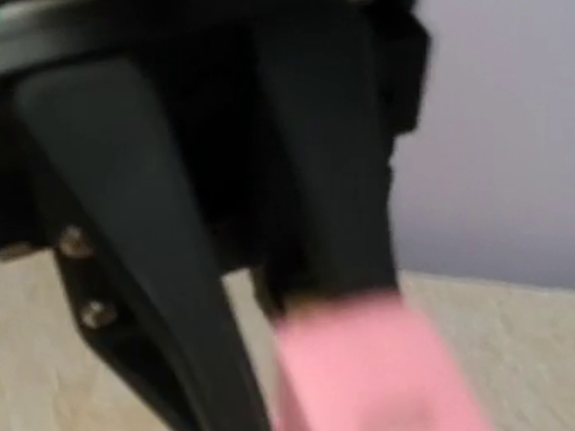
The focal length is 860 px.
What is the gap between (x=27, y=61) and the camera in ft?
0.41

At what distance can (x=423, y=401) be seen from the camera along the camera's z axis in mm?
82

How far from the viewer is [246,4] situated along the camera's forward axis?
13.3cm

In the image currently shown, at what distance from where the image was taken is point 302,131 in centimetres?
12.3

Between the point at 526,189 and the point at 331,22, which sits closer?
the point at 331,22

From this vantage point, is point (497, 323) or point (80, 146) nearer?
point (80, 146)

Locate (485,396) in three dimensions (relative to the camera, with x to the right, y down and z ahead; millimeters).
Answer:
(155, 140, 659)

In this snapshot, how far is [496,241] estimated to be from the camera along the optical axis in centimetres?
84.1

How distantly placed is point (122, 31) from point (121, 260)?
3.8 cm

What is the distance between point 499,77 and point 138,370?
2.133ft

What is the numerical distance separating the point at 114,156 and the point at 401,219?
0.70 m

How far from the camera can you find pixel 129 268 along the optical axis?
11.4 centimetres

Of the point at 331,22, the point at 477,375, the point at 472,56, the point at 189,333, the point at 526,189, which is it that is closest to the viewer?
the point at 189,333

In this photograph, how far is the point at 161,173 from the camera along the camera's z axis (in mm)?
119

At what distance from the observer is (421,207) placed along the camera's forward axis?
31.77 inches

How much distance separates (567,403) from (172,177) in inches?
24.66

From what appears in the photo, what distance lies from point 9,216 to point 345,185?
69mm

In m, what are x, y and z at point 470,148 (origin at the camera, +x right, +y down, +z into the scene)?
(0.166, -0.061, 0.779)

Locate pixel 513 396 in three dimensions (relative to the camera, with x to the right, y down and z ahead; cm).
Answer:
(17.9, 14.2, 66.7)

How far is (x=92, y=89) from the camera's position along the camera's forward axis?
0.403 ft

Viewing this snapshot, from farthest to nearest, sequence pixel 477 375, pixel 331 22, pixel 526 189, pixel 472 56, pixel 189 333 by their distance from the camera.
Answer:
pixel 526 189, pixel 472 56, pixel 477 375, pixel 331 22, pixel 189 333

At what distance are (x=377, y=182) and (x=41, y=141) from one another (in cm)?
4.8

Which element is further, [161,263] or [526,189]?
[526,189]
